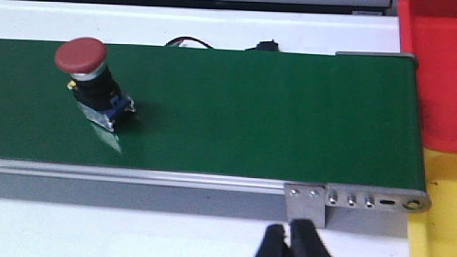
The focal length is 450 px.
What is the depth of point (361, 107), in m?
0.40
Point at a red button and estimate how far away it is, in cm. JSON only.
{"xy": [81, 55], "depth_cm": 34.9}
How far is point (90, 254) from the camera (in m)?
0.40
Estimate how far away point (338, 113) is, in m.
0.40
